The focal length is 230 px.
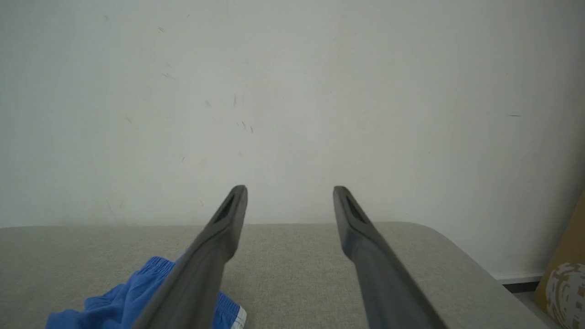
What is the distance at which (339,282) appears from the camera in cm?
32.0

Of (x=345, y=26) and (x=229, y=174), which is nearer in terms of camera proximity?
(x=345, y=26)

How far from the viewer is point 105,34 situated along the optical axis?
476mm

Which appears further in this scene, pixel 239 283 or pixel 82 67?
pixel 82 67

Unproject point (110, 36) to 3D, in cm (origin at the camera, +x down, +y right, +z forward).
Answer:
(-28.1, -39.7, 47.7)

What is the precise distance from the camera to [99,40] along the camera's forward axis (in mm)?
480

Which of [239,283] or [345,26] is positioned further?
[345,26]

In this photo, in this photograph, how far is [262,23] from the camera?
469 mm

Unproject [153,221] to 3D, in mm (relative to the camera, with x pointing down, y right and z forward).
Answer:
(163, -391, 636)

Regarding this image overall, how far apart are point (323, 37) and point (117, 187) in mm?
646

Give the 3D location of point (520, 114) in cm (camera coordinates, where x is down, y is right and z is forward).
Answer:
(-12.0, 55.9, 52.6)

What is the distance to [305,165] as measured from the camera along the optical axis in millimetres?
576

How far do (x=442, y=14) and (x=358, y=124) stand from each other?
28.4 centimetres

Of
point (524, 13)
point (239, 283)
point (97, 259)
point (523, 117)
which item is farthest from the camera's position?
point (523, 117)

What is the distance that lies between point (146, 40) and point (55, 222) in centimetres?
61.3

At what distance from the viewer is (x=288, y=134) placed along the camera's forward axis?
548 mm

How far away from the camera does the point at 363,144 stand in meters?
0.556

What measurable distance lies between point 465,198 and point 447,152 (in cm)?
15.1

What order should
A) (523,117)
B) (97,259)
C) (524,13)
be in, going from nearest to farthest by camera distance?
(97,259) < (524,13) < (523,117)

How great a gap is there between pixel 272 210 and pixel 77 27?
622 mm

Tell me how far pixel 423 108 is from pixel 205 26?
52.1cm

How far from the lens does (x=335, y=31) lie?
1.552 ft

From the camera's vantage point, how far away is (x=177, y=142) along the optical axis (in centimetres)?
55.6
